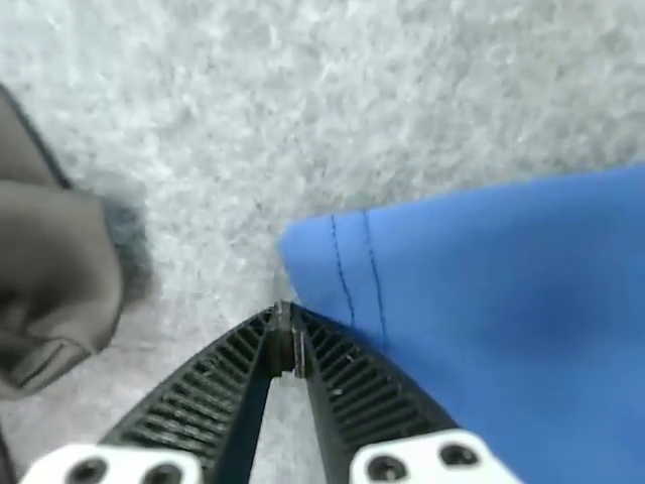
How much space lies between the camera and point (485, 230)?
10.3 cm

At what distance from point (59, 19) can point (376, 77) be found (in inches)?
2.76

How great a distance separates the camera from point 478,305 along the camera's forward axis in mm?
109

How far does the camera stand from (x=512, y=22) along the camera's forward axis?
9.6 cm

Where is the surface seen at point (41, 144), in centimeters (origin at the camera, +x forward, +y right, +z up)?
(10.8, -6.3, 2.2)

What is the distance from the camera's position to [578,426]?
0.385 feet

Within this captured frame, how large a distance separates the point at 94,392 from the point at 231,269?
0.176ft

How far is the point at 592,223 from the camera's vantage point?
0.340ft

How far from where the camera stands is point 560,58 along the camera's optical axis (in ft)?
0.319

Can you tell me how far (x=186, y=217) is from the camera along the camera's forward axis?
111 millimetres

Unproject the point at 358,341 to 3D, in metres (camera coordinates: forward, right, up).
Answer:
(0.106, 0.011, -0.024)

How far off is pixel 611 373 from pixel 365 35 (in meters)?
0.100

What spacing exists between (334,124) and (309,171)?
0.039 feet

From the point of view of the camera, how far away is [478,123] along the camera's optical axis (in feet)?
0.333

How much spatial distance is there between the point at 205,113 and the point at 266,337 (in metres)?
0.054

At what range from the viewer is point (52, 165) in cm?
11.0

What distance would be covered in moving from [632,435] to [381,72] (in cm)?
11.3

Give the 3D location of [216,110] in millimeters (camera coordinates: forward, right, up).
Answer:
(104, -21, 29)
